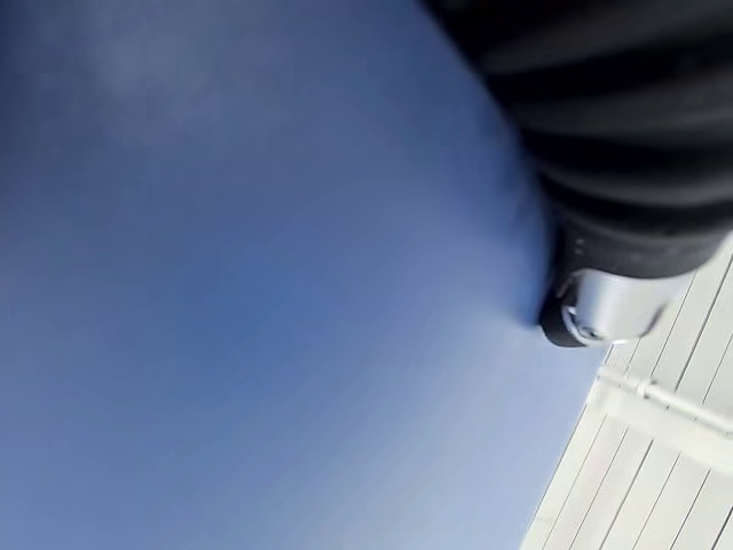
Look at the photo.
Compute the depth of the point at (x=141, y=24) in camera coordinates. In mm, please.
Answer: About 48 mm.
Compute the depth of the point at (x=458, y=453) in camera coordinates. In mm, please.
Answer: About 162 mm.
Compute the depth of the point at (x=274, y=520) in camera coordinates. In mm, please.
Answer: About 91 mm.
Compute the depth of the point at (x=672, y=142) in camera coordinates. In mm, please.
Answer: About 61 mm.
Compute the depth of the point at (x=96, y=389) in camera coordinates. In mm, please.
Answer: About 69 mm.
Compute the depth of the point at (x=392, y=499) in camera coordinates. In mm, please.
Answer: About 144 mm.
